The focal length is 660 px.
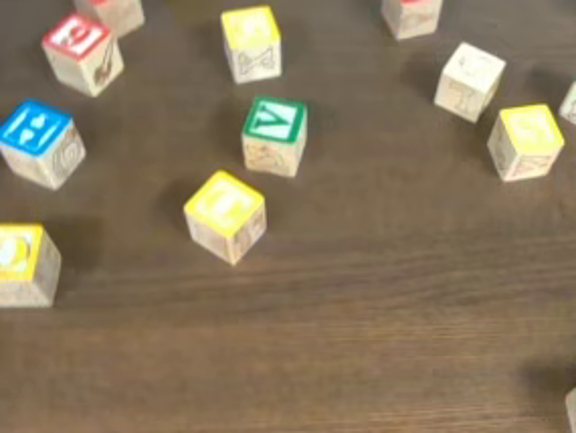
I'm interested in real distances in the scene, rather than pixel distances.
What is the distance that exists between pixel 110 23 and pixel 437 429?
0.321 metres

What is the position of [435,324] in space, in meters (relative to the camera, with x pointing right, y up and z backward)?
(0.078, -0.057, -0.340)

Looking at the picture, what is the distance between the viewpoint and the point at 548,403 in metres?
0.315

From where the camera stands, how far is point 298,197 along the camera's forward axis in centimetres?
38.6

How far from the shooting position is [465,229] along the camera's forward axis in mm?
373

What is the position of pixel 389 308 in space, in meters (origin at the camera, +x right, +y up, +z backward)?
(0.054, -0.049, -0.346)

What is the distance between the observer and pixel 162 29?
459 millimetres

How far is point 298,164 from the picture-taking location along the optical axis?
39.4 centimetres

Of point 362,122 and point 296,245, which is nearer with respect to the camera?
point 296,245

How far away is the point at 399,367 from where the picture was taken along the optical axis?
32.7 cm

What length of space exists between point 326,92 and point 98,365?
0.714 ft

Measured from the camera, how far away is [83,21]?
0.418 meters

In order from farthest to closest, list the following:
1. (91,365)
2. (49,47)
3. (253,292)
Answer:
(49,47) → (253,292) → (91,365)

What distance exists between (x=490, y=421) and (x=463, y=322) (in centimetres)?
5.5

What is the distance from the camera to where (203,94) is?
428 millimetres

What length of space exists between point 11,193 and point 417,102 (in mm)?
248

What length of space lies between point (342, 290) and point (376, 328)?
0.028m

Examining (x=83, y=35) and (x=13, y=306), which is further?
(x=83, y=35)

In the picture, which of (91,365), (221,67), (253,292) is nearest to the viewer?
(91,365)

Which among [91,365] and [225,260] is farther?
[225,260]

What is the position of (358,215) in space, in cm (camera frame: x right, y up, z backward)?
(4.1, 0.0, -37.8)

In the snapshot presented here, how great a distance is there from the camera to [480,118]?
0.417 metres

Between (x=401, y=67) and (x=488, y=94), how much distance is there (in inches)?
2.66
